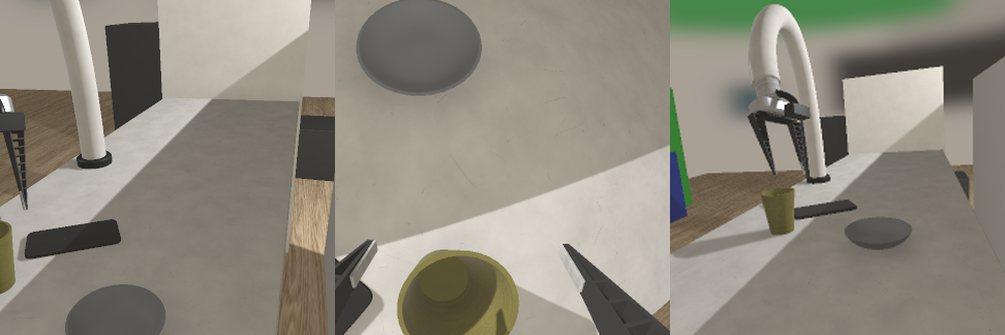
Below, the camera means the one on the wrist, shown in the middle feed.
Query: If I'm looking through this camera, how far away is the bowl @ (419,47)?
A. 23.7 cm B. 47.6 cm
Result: A.
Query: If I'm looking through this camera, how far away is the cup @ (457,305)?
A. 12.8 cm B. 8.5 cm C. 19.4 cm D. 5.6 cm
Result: C.
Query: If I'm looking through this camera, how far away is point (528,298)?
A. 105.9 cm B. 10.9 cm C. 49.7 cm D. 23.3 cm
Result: D.
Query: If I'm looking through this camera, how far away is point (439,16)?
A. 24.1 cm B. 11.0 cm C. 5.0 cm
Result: A.
